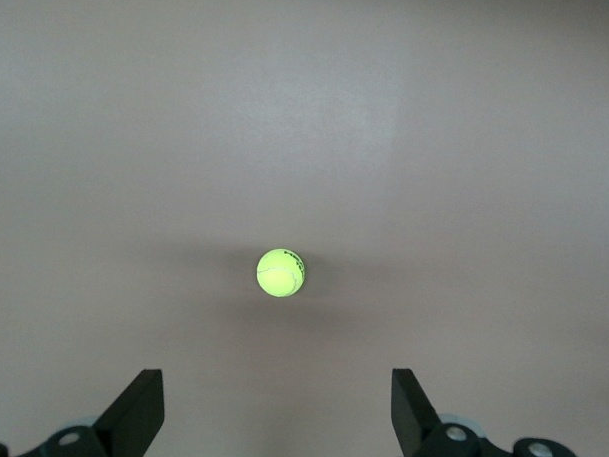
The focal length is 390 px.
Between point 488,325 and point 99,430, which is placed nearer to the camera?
point 99,430

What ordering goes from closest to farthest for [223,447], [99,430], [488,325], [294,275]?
[99,430]
[294,275]
[488,325]
[223,447]

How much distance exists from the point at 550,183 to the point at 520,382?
0.306 meters

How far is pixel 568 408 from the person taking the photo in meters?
0.601

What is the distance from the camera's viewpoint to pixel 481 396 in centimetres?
59.7

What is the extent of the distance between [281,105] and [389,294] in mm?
310

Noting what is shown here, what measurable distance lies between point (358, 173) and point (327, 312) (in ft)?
0.685

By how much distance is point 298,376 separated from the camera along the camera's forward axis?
59.4cm

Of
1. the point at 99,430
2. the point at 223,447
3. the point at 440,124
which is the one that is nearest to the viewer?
the point at 99,430

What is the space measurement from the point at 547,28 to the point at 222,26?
0.429 m

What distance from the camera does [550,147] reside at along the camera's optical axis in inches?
21.08

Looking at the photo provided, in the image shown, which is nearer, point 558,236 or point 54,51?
point 54,51

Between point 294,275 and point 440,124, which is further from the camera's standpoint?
point 440,124

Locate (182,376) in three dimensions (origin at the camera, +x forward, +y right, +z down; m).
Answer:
(0.595, -0.189, 0.229)

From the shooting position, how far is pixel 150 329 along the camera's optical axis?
582 mm

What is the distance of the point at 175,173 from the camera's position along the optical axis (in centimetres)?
54.3

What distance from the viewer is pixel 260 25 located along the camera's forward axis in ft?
1.670

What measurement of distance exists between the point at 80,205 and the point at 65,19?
9.74 inches

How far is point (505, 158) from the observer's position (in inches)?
21.17

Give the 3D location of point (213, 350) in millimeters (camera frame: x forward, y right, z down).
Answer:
(587, -139, 186)

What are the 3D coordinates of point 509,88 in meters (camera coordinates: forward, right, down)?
(0.522, 0.277, -0.189)

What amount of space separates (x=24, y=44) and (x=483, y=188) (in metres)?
0.655

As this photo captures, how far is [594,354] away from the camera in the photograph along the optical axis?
0.586 metres
